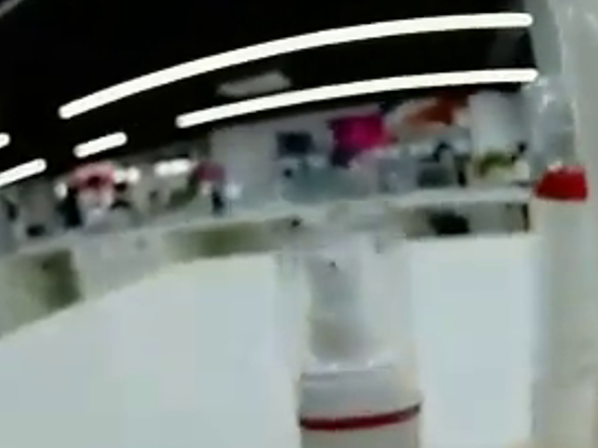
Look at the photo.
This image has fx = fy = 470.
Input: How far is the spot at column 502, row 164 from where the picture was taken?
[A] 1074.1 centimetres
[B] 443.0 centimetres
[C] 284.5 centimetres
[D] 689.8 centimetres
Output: [B]
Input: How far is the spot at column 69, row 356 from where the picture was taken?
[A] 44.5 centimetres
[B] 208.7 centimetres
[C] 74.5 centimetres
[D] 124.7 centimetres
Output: [A]
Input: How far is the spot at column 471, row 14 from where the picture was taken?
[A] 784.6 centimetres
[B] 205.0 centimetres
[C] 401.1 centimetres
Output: [C]
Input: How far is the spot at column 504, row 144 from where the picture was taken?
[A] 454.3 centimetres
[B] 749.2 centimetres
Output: [A]
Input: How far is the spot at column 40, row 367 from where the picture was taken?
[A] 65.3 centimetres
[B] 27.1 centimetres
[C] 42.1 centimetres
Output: [C]
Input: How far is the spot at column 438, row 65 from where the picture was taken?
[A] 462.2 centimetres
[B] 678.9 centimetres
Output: [A]
